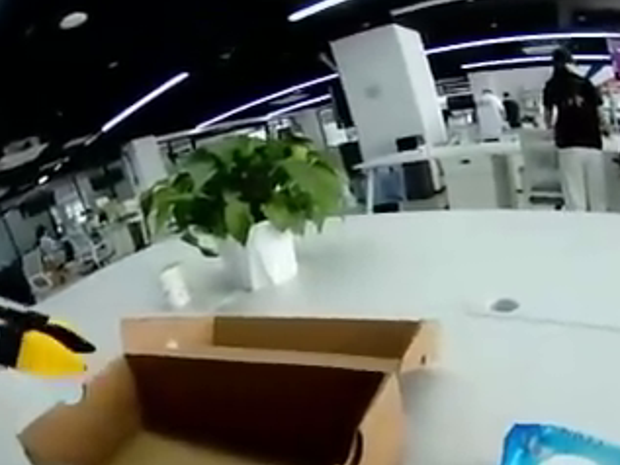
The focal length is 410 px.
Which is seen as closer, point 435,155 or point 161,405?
point 161,405

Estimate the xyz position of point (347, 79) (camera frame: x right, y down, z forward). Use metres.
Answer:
(0.587, -2.254, 5.716)

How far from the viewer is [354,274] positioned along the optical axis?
751 millimetres

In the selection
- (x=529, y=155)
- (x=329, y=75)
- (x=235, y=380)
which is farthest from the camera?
(x=329, y=75)

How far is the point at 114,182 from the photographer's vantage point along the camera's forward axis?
5699 mm

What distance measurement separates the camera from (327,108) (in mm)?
6365

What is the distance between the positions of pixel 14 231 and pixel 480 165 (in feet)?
18.90

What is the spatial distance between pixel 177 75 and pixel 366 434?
217.36 inches

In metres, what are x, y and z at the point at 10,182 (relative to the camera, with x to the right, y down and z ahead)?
(-4.209, -1.017, 4.863)

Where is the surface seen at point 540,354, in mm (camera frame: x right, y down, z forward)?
(248, 110, 375)

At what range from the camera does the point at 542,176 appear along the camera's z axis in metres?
2.72

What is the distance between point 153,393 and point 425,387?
0.28 metres

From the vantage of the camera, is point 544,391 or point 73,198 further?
point 73,198

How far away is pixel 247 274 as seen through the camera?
30.55 inches

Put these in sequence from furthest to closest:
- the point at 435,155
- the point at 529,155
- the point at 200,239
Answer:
1. the point at 435,155
2. the point at 529,155
3. the point at 200,239

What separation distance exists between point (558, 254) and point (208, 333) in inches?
23.42

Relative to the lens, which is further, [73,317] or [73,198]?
[73,198]

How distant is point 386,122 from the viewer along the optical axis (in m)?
5.56

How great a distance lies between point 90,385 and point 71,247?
5.66m

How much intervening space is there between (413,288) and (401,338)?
236 millimetres

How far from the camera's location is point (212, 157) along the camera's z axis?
2.194ft

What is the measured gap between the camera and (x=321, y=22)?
4.91m

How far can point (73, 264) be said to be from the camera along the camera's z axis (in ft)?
16.36
